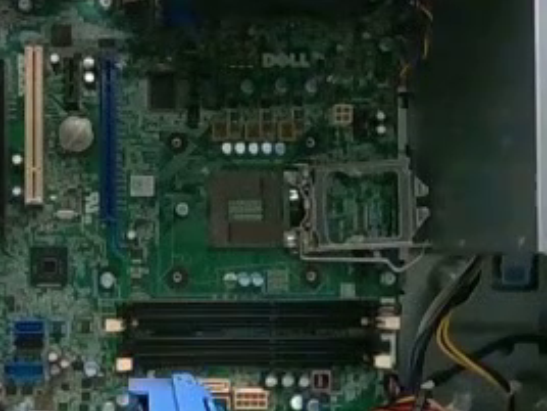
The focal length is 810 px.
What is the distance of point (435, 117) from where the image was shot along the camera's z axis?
441mm

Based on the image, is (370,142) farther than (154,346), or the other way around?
(370,142)

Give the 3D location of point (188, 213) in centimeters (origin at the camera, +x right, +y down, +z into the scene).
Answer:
(-4.8, 0.5, 45.1)

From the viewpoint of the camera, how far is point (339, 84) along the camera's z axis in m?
0.47

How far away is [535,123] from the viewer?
0.34 meters

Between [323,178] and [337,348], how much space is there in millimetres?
95

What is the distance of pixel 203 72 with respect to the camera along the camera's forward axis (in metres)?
0.46

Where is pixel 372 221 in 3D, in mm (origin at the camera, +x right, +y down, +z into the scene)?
(54, 10, 469)

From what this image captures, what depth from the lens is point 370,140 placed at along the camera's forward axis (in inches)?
18.54

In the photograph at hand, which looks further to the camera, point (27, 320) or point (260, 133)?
point (260, 133)

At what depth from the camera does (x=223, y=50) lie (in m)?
0.46

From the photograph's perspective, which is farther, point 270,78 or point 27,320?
point 270,78

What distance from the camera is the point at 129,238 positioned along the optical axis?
1.460 feet

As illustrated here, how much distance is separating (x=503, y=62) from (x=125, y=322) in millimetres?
227

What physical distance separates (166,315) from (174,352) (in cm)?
2.1

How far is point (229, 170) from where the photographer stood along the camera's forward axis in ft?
1.50

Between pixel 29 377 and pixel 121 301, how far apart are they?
0.07 m

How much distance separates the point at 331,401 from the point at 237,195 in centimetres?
12.7

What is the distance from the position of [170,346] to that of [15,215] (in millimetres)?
113

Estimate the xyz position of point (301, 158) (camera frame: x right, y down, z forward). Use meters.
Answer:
(0.014, -0.026, 0.464)

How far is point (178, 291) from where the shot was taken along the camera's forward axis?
449mm
